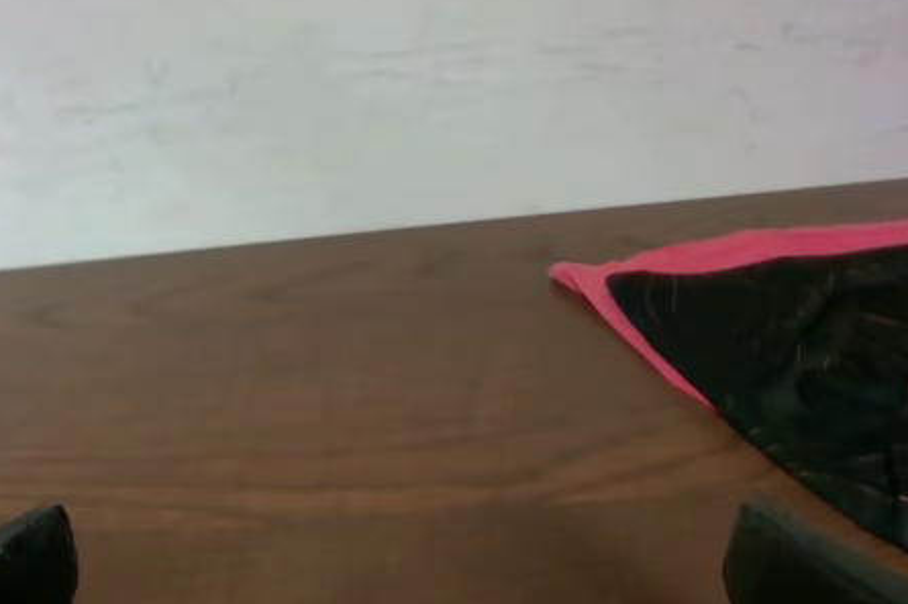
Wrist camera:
Does the garment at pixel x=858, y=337 lie closer than 20 centimeters to the tips of the claw? Write 1 for yes and 0 for no.

0

